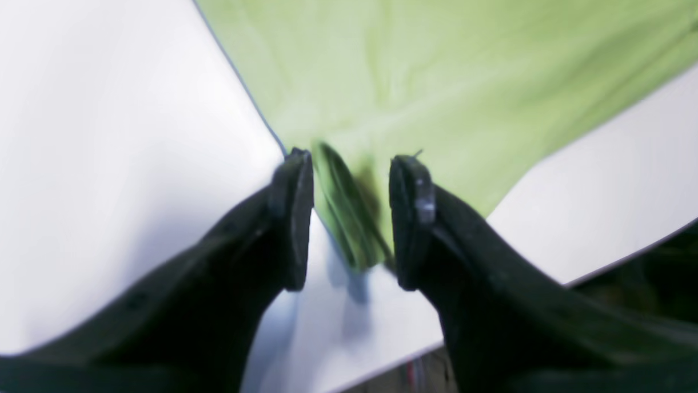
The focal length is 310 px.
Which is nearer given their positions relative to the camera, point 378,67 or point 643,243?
point 378,67

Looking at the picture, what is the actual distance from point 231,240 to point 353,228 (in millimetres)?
83

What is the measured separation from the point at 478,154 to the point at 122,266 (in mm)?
185

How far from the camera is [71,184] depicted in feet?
0.453

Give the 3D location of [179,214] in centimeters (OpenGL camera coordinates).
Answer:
(-8.1, -0.9, -14.9)

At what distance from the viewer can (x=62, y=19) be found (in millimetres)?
138

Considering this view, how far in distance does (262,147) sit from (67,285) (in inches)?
4.11

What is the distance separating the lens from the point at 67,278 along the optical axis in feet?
0.449

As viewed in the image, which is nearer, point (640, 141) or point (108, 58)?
point (108, 58)

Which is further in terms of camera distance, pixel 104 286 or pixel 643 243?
pixel 643 243

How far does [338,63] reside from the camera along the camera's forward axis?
6.16 inches

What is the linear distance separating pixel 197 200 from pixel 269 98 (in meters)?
0.060

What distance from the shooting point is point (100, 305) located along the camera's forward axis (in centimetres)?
13.9

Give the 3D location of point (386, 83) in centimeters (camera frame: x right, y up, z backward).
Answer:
(2.0, 5.9, -16.1)

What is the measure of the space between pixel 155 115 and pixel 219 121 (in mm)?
28

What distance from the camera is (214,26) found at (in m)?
0.152

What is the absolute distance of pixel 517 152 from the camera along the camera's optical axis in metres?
0.179

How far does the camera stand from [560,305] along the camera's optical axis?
0.180 ft

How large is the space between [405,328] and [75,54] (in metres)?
0.209

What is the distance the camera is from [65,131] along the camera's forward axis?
138mm

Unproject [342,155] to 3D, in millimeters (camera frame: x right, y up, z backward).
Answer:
(-3, 20, -149)
